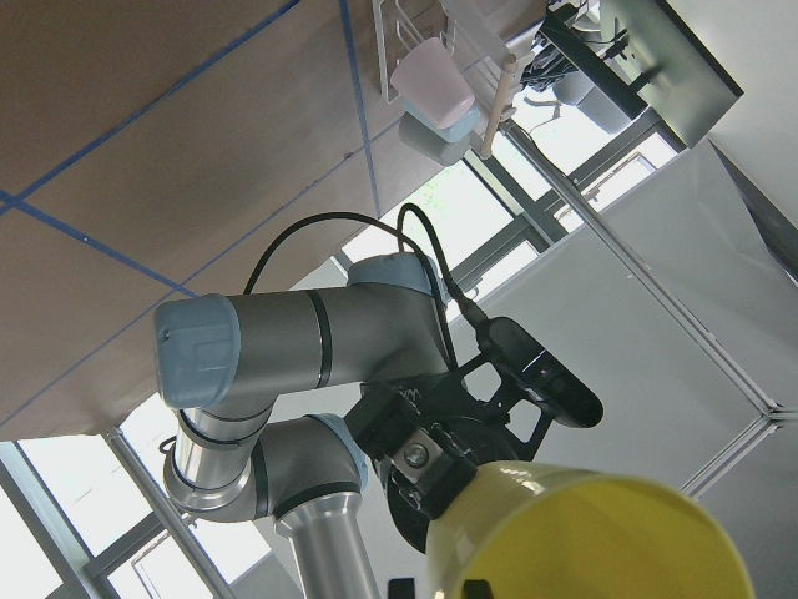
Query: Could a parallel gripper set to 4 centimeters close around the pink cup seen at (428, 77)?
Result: No
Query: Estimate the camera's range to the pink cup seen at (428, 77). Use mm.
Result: 665 millimeters
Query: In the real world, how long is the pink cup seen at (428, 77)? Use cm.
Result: 9.3 centimeters
